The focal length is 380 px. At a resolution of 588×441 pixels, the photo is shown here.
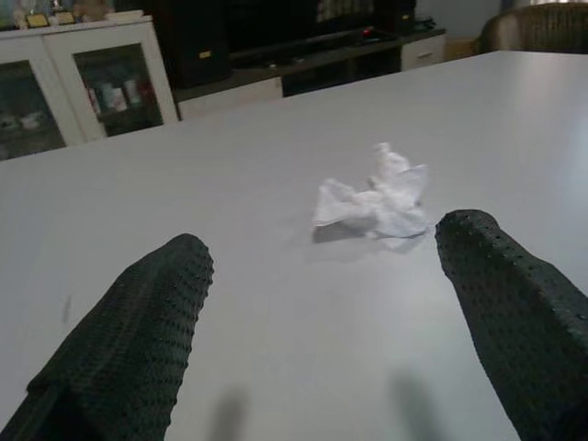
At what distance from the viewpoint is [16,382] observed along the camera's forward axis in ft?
0.632

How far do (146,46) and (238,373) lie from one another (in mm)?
1260

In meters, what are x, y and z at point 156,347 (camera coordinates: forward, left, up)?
(0.069, 0.026, -0.024)

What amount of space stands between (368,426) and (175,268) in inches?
4.68

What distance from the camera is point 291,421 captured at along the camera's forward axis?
0.522ft

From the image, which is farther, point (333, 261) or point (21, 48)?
point (21, 48)

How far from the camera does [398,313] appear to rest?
205 millimetres

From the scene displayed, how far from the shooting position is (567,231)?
0.824 feet

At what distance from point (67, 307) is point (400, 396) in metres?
0.208

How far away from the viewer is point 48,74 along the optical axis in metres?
1.044

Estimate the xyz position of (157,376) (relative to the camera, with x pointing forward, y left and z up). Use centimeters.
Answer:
(6.9, 2.6, -2.9)

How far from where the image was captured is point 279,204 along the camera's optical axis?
0.330 meters

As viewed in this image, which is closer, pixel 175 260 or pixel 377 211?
pixel 175 260

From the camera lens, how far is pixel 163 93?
4.147 ft

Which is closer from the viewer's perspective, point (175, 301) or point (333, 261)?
point (175, 301)

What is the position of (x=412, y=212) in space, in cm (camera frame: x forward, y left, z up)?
(26.8, -8.3, 0.5)

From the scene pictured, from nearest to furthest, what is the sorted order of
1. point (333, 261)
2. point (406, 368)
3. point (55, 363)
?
point (55, 363) < point (406, 368) < point (333, 261)

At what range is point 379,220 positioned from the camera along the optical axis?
26.4cm

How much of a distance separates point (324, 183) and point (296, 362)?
0.483 feet

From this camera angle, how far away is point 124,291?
0.235 ft

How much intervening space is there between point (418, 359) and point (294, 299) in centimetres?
7.8

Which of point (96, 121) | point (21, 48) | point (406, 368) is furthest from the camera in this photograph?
point (96, 121)

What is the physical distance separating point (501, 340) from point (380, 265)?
171 millimetres
